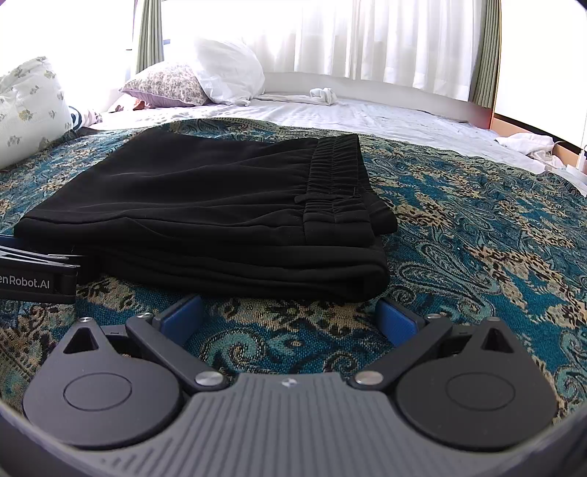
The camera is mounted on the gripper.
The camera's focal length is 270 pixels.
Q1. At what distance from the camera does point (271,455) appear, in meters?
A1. 0.036 meters.

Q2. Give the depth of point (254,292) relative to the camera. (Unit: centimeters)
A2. 15.5 centimeters.

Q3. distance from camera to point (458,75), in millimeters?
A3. 1279 millimeters.

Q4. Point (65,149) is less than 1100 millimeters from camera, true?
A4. Yes.

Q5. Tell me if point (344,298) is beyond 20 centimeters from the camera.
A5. No.

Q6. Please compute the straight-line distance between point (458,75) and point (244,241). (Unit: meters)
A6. 1.858 meters.

